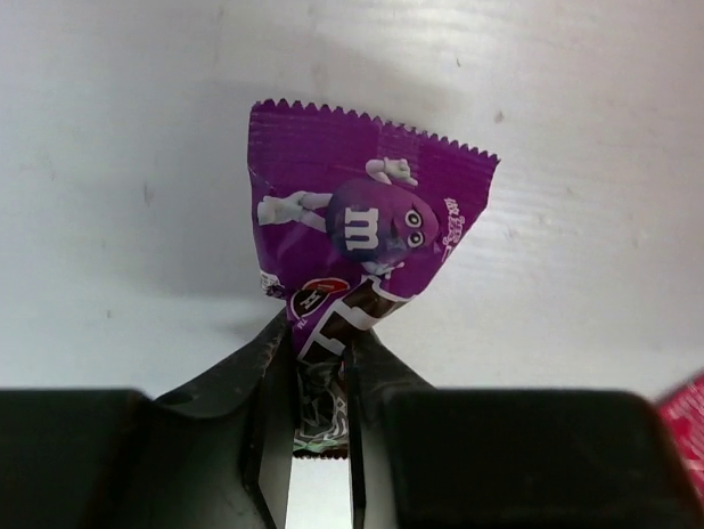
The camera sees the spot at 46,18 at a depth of 11.9 centimetres.
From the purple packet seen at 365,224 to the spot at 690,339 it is 15.9 centimetres.
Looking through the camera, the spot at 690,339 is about 17.9 centimetres away.
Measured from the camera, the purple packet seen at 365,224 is 9.7 centimetres away.
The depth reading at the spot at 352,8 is 12.2 centimetres.
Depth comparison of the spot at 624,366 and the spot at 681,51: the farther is the spot at 624,366.
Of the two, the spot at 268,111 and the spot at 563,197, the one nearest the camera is the spot at 268,111.
